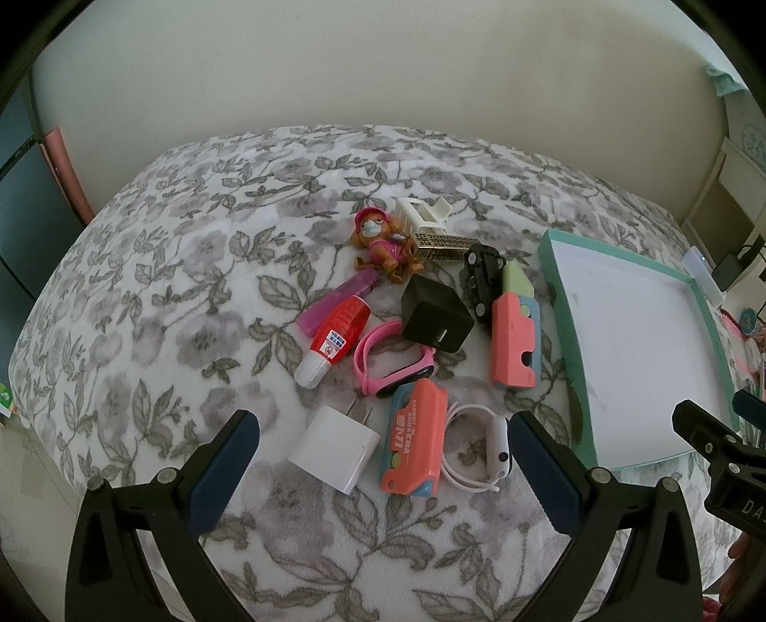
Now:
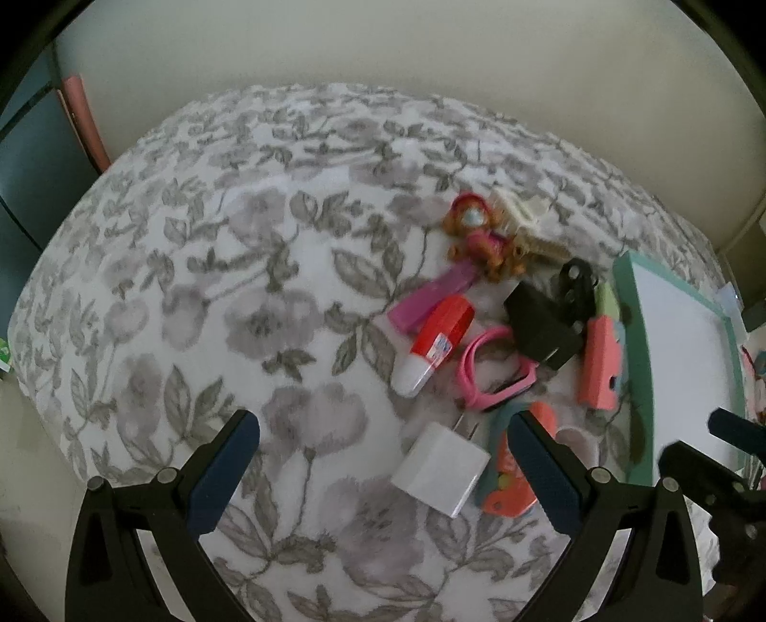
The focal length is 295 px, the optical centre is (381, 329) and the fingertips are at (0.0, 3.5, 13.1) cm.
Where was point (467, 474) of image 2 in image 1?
[356, 452]
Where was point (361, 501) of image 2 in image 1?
[275, 482]
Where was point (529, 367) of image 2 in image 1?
[425, 353]
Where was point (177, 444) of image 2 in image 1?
[140, 441]
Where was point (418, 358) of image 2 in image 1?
[316, 354]
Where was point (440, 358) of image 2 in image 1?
[333, 351]
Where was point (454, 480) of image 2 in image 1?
[344, 458]
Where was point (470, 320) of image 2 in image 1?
[366, 318]
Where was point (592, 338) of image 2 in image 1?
[496, 317]
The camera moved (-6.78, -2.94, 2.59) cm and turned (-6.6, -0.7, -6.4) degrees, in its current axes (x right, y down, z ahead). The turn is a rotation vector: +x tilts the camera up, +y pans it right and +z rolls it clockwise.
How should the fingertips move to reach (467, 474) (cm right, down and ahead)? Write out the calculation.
Match in image 1: (356, 452)
Lens distortion: too large to triangulate
Depth ≈ 14.1 cm
Right of the camera ≈ 4.6 cm
Down from the camera ≈ 7.9 cm
Offset = (right, down, depth) - fingertips = (4.6, 7.9, 14.1) - (0.0, 3.5, 13.1) = (4.6, 4.4, 1.0) cm
Is that point where the fingertips would close? no
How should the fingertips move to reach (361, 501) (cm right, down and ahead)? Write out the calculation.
Match in image 1: (275, 482)
Lens distortion: too large to triangulate
Depth ≈ 15.5 cm
Right of the camera ≈ -1.2 cm
Down from the camera ≈ 10.4 cm
Offset = (right, down, depth) - fingertips = (-1.2, 10.4, 15.5) - (0.0, 3.5, 13.1) = (-1.2, 6.9, 2.4) cm
Is that point where the fingertips would close? no
